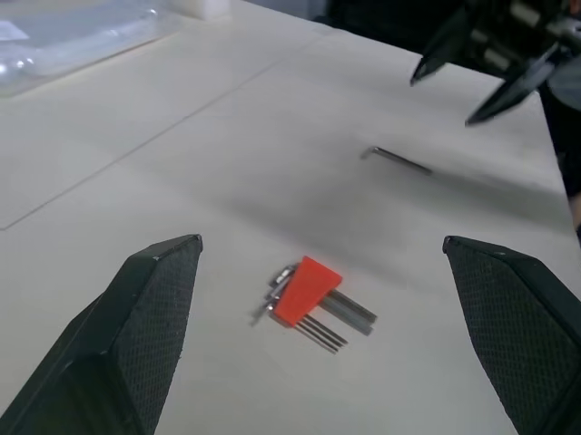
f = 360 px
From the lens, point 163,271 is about 7.7 cm away.
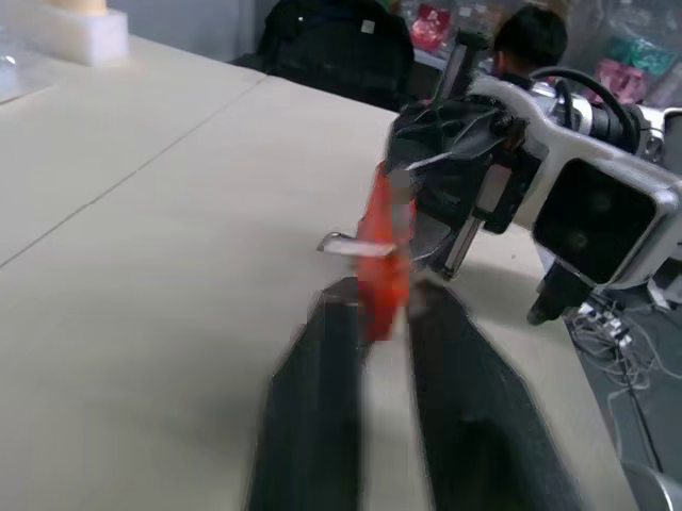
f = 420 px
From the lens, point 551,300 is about 19.5 cm away.
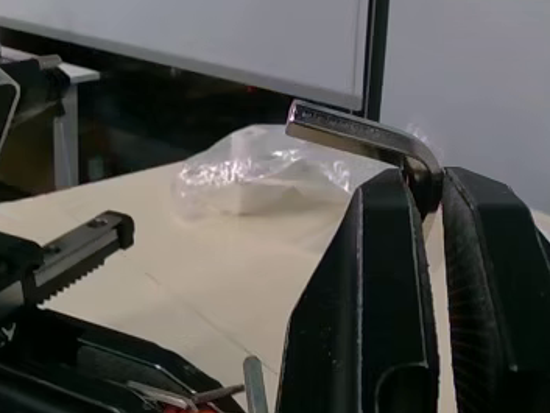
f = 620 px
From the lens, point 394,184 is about 8.5 cm away.
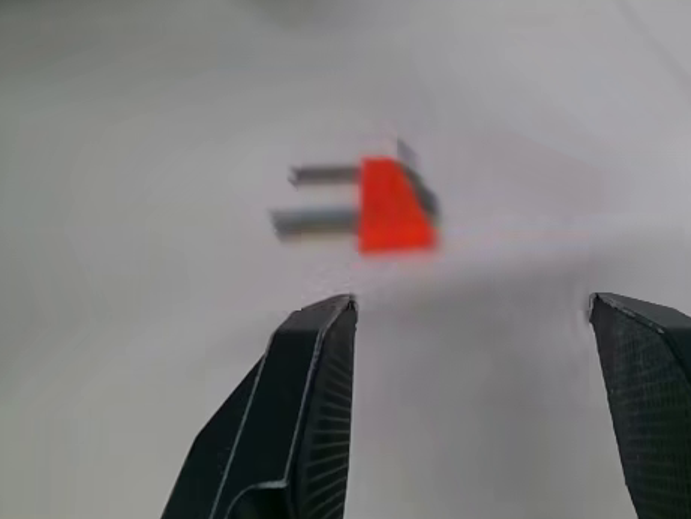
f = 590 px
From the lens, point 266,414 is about 6.7 cm away.
